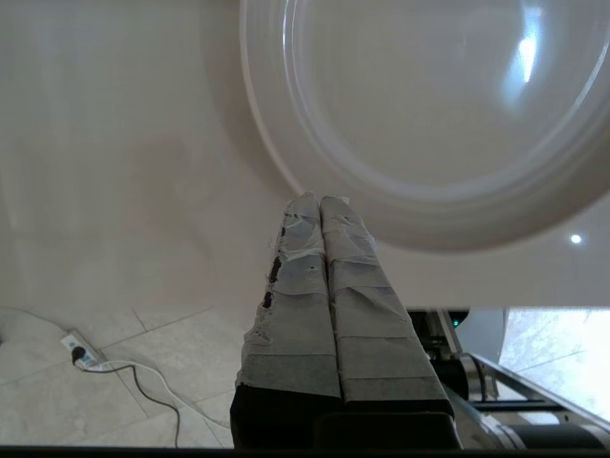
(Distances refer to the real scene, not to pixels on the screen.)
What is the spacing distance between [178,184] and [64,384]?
1.505 meters

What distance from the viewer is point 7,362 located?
4.378ft

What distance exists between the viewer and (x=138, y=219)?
0.719 feet

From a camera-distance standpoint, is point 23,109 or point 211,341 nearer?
point 23,109

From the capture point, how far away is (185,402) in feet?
4.752

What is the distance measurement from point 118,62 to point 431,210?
17.4cm

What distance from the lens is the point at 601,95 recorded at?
0.208 m

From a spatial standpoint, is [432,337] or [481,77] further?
[432,337]

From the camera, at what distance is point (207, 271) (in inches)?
9.21

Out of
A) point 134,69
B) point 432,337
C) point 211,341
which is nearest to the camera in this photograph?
point 134,69

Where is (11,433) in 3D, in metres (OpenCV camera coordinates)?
(-1.071, 0.747, 1.444)

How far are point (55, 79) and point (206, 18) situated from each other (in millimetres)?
77

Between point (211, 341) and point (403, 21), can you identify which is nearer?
point (403, 21)

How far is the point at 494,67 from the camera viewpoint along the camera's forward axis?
0.667 ft

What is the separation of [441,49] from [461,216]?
86 millimetres

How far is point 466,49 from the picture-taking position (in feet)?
0.653

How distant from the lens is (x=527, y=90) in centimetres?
20.9

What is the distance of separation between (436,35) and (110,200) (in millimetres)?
180

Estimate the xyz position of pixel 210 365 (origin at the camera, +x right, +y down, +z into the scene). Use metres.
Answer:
(-0.321, 0.464, 1.392)

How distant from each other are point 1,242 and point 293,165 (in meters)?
0.166

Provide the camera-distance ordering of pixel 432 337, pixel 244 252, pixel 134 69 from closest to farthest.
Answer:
pixel 134 69, pixel 244 252, pixel 432 337

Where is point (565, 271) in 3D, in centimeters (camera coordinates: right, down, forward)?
(15.5, 2.5, 25.2)

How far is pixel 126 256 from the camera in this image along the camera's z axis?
227 millimetres
